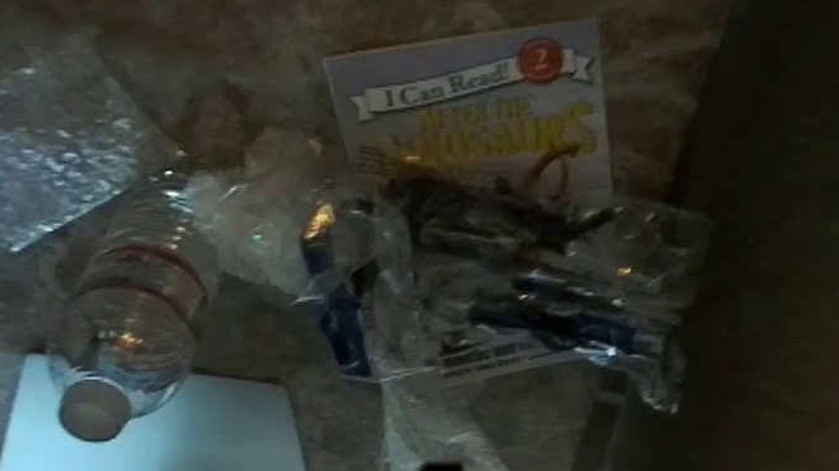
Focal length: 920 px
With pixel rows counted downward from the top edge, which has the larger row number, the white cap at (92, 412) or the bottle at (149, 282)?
The white cap
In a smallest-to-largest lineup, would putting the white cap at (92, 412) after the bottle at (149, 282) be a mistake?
Yes
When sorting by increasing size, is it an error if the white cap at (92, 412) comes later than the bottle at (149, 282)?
Yes
